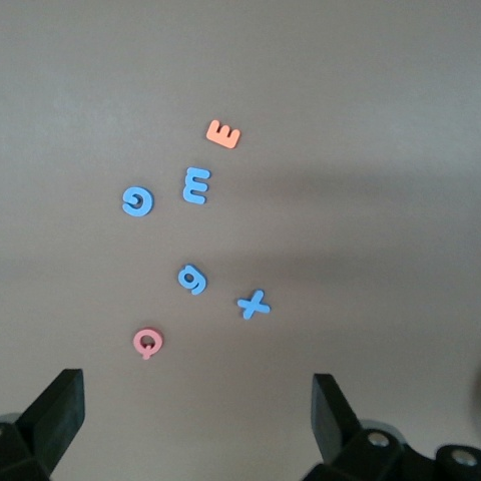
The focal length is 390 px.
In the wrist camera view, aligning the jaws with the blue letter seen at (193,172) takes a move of 0.8 in left and 4.6 in up.
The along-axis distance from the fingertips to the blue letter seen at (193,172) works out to 10.1 in.
